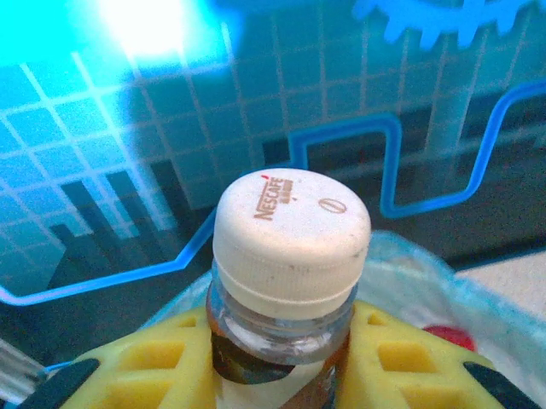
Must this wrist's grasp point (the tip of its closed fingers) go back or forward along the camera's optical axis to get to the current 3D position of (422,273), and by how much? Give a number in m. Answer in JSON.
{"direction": "forward", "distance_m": 0.085}

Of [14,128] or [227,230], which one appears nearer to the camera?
[227,230]

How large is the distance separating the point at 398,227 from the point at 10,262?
461mm

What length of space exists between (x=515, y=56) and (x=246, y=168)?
0.277m

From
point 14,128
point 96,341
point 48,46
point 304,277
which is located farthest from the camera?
point 96,341

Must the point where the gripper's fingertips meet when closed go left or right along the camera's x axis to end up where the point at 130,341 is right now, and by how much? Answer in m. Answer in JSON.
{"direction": "left", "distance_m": 0.032}

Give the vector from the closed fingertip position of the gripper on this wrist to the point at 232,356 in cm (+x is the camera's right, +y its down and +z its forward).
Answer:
(-1.0, 0.0, -1.9)

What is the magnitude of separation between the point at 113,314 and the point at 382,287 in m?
0.397

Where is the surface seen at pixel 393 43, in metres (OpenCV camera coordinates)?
(0.103, -0.137, 0.281)

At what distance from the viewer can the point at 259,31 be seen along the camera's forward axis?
257 millimetres

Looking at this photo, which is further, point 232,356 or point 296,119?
point 296,119

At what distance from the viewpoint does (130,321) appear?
1.534 feet

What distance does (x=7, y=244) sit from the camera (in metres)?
0.341

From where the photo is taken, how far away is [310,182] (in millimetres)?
82

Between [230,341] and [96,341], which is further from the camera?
[96,341]

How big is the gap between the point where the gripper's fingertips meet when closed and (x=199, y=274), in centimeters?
35.4

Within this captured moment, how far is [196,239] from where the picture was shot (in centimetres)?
38.7

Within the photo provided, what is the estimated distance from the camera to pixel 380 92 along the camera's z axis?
30.9cm

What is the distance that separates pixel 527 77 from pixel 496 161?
10.1 cm

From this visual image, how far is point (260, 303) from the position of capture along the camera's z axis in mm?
66

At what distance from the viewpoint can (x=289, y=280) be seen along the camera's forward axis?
0.205 feet

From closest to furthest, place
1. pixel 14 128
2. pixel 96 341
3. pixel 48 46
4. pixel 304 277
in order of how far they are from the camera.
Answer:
pixel 304 277 → pixel 48 46 → pixel 14 128 → pixel 96 341

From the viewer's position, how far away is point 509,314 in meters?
0.156

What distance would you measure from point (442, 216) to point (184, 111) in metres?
0.355

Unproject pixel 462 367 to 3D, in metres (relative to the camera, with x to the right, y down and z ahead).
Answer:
(0.035, 0.030, 0.060)

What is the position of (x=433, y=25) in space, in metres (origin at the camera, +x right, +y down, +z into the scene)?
(0.136, -0.151, 0.278)

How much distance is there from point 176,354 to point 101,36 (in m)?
0.251
